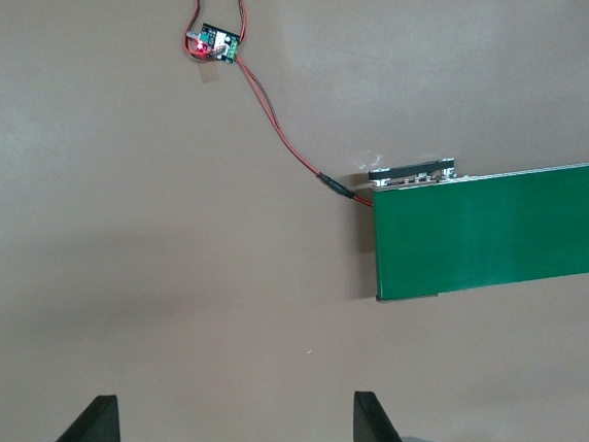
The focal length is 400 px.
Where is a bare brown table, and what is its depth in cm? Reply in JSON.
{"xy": [138, 259], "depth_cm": 58.4}
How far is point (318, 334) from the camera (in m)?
0.629
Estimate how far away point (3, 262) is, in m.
0.576
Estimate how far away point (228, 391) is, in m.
0.648
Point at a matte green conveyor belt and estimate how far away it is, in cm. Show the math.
Position in the image: (482, 232)
Endpoints: (477, 177), (490, 284)
Apparent span = √((490 − 477)² + (284 − 177)²) = 108 px
True span ≈ 14.7 cm
Depth = focal length × true span ÷ apparent span = 400 × 14.7 ÷ 108 = 54.4 cm
